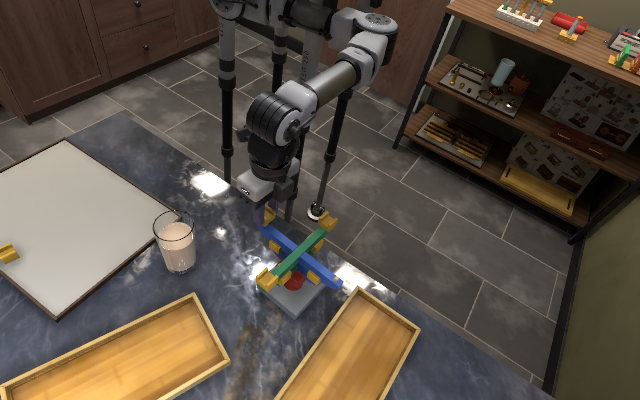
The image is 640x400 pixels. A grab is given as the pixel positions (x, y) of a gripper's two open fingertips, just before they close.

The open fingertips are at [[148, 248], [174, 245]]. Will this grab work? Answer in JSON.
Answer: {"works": false, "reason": "finger_hits_object"}

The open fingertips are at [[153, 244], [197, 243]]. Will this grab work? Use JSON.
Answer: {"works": true}

